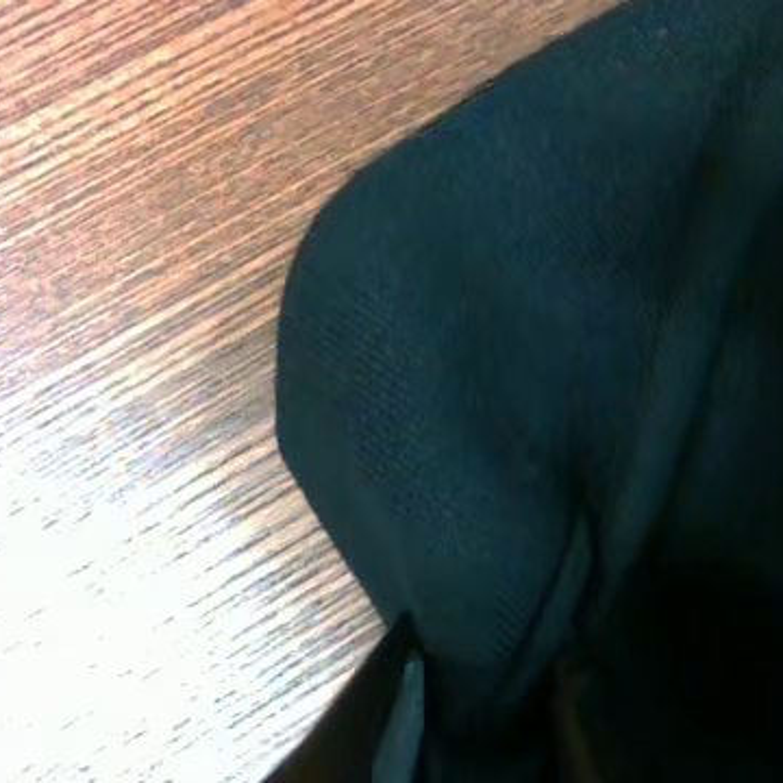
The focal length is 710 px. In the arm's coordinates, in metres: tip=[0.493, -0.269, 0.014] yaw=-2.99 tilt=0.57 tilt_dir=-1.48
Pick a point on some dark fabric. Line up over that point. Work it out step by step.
Dark fabric: at (734, 377)
Where the gripper would land: (488, 637)
Error right in the picture ≈ 0.040 m
Error up in the picture ≈ 0.039 m
Picture right, in the arm's axes = (cos(yaw), sin(yaw)) = (cos(-2.99), sin(-2.99)) = (-0.989, -0.151)
Picture up, in the arm's axes = (-sin(yaw), cos(yaw)) = (0.151, -0.989)
Move = error right × picture right + error up × picture up = 0.040 × (-0.989, -0.151) + 0.039 × (0.151, -0.989) = (-0.034, -0.045) m
Target = tip + move = (0.493, -0.269) + (-0.034, -0.045) = (0.459, -0.314) m
Length of the move = √((-0.034)² + (-0.045)²) = 0.056 m
Lined up before moving (within 0.02 m)? 0.056 ≥ 0.02, so no
